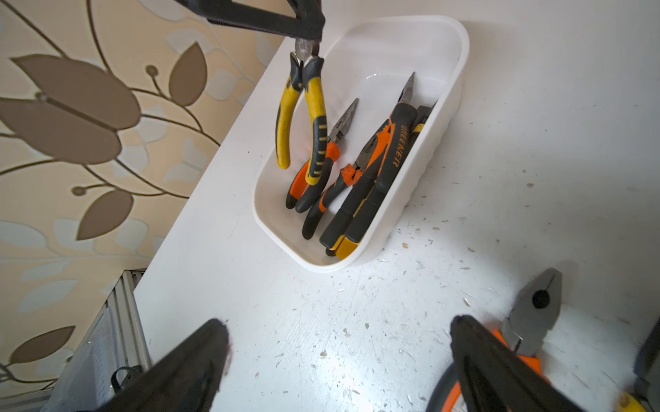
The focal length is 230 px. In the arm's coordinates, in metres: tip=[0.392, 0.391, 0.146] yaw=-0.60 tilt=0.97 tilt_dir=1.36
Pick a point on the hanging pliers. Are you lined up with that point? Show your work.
Hanging pliers: at (316, 107)
Going straight down, the gripper lands at: (409, 320)
Offset right in the image ≈ -0.028 m
Offset up in the image ≈ 0.141 m
Image right, in the arm's axes = (cos(yaw), sin(yaw)) = (cos(-0.60), sin(-0.60)) = (0.825, -0.565)
Image up, in the arm's axes = (-sin(yaw), cos(yaw)) = (0.565, 0.825)
Move = offset right × image right + offset up × image up = -0.028 × (0.825, -0.565) + 0.141 × (0.565, 0.825) = (0.057, 0.132) m
New position = tip + move = (0.392, 0.391) + (0.057, 0.132) = (0.449, 0.523) m
Length of the move = √(0.057² + 0.132²) = 0.144 m
Lined up (within 0.02 m)? 0.144 ≥ 0.02, so no
